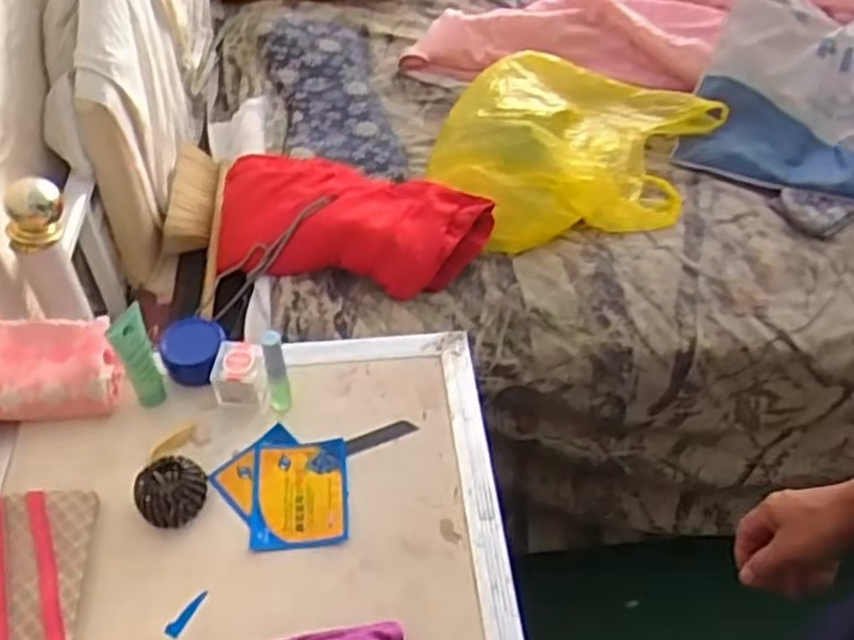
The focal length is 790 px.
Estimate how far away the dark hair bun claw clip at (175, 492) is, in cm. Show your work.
Edge pixels: (132, 492), (207, 492)
Actual span ≈ 6.9 cm
Span in pixels = 207 - 132 = 75 px
Depth = focal length · actual span / span in pixels = 790 · 6.9 / 75 = 72.7 cm
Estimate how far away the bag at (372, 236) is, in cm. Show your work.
Edge pixels: (222, 204), (487, 243)
Actual span ≈ 37.3 cm
Span in pixels = √((487 - 222)² + (243 - 204)²) = 268 px
Depth = focal length · actual span / span in pixels = 790 · 37.3 / 268 = 110.0 cm
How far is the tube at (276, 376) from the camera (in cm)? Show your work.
Edge pixels: (269, 329), (284, 412)
Actual span ≈ 8.3 cm
Span in pixels = √((284 - 269)² + (412 - 329)²) = 84 px
Depth = focal length · actual span / span in pixels = 790 · 8.3 / 84 = 78.1 cm
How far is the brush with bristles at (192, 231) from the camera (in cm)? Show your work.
Edge pixels: (213, 158), (197, 314)
Actual span ≈ 22.9 cm
Span in pixels = √((213 - 197)² + (314 - 158)²) = 157 px
Depth = focal length · actual span / span in pixels = 790 · 22.9 / 157 = 115.2 cm
